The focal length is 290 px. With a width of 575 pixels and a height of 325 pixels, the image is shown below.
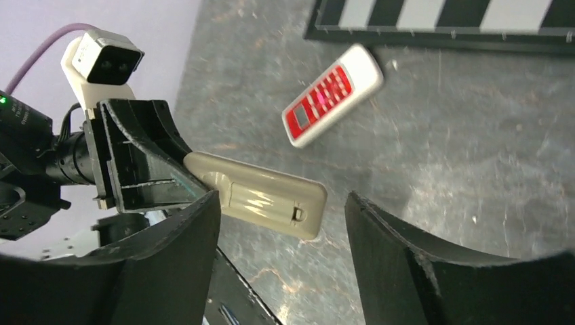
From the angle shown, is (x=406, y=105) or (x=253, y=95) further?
(x=253, y=95)

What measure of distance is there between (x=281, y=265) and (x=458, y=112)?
267 mm

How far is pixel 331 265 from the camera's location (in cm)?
32.2

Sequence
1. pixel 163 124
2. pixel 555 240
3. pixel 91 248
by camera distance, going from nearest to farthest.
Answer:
1. pixel 555 240
2. pixel 163 124
3. pixel 91 248

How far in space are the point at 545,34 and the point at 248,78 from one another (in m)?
0.37

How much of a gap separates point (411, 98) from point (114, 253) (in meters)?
0.27

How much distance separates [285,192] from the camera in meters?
0.23

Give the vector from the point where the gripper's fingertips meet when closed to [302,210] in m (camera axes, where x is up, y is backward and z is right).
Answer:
(-0.020, -0.081, 0.014)

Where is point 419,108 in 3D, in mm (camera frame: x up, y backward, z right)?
(50, -267, 122)

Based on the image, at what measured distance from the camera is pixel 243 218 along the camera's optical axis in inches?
9.68

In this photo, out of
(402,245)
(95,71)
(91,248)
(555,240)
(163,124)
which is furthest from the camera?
(91,248)

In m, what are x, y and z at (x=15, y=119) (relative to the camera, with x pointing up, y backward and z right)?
(0.038, -0.250, -0.233)

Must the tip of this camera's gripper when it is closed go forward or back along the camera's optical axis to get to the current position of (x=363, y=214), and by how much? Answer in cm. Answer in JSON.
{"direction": "back", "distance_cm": 3.6}

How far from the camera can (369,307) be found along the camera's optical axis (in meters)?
0.11

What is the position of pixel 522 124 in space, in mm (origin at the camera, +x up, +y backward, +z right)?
(29, -212, 172)

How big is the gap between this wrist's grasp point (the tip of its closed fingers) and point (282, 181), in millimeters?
84

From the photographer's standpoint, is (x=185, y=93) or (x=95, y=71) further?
(x=185, y=93)

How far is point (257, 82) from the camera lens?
453 millimetres

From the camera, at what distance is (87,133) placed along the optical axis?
0.25 metres

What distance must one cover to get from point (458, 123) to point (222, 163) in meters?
0.20

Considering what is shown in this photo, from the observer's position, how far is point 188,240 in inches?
3.83

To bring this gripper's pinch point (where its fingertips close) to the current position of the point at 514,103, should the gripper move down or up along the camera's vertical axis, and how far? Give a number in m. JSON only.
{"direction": "up", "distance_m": 0.062}

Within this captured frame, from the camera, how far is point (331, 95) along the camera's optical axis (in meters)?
0.32

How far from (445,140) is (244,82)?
329 millimetres

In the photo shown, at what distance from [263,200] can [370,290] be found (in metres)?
0.14

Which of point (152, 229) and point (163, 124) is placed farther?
point (163, 124)

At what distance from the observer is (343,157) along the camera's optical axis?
32.3cm
